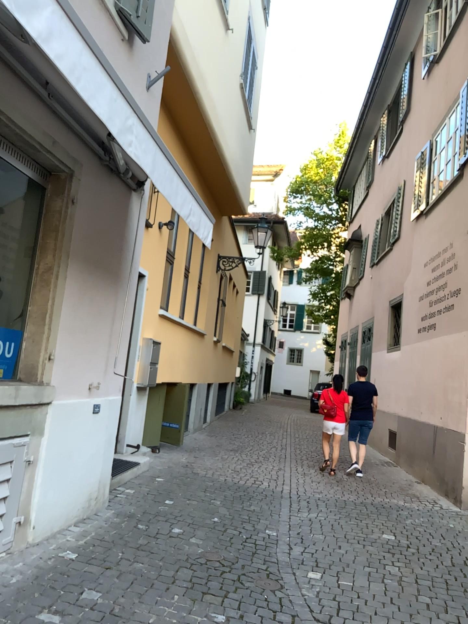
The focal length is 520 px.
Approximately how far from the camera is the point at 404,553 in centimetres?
438

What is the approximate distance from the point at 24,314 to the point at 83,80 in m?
2.14

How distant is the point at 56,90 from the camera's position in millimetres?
3332

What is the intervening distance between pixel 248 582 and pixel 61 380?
192 cm

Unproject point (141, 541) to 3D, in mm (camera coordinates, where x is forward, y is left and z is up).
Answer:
(3924, 690, -1775)

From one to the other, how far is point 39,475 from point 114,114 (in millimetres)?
2454

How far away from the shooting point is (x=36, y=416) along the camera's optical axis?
11.5 feet

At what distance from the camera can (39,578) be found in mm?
3096

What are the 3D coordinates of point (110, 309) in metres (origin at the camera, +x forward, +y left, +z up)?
(4.52, 1.07, -0.04)

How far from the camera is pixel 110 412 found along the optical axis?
4.57 m

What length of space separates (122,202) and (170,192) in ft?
4.44

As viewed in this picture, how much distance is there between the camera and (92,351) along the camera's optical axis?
4.30 metres

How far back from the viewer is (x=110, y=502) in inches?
185

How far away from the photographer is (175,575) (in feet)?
11.3

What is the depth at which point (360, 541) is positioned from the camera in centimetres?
455

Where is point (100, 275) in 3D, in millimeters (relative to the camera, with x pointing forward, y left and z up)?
(4312, 1101, 246)

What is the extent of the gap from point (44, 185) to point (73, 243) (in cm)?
47

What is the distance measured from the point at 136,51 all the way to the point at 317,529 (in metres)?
4.53
